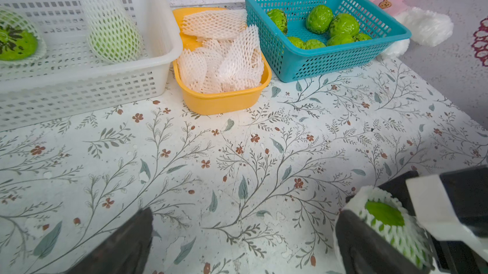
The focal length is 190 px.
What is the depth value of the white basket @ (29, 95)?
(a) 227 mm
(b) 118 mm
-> a
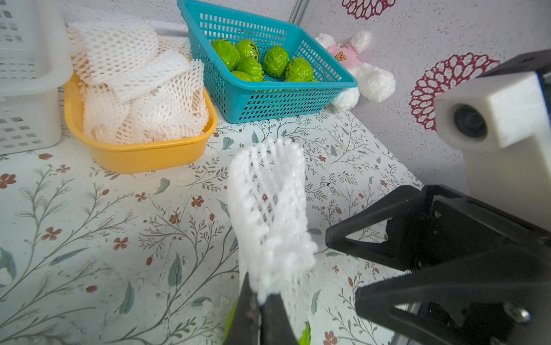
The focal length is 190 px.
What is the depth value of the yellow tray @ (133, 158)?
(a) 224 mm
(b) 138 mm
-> a
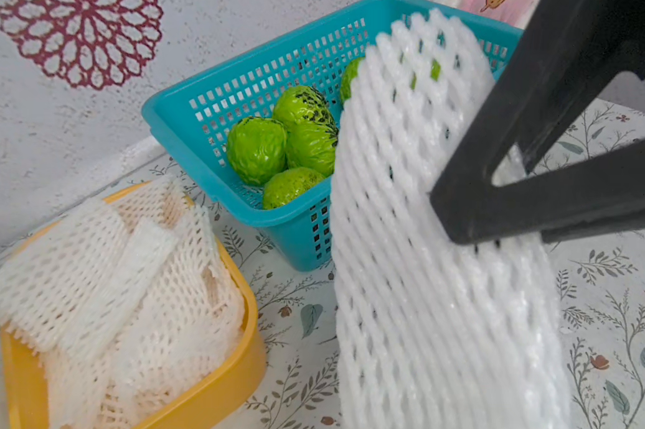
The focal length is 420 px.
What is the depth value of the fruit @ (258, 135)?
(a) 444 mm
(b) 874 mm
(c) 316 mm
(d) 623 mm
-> a
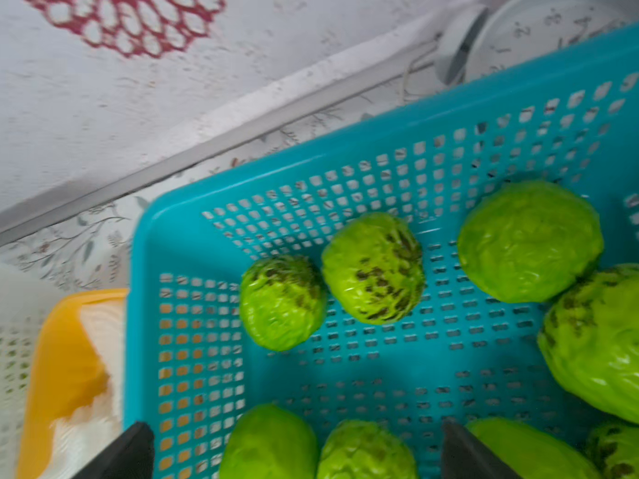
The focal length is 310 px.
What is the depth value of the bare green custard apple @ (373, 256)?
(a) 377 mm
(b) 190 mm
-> b
